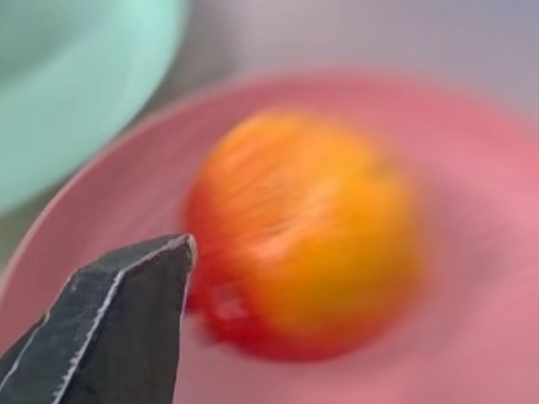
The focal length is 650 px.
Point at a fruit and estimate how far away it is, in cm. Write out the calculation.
Pixel: (300, 211)
Endpoints: (292, 112), (312, 359)
Apparent size = √((312 - 292)² + (359 - 112)²) = 248 px
Physical size ≈ 6.5 cm
Distance = focal length × physical size / apparent size = 650 × 6.5 / 248 = 17.0 cm
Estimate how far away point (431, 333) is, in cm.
20.2
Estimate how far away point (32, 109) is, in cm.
23.3
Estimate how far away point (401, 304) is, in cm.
16.9
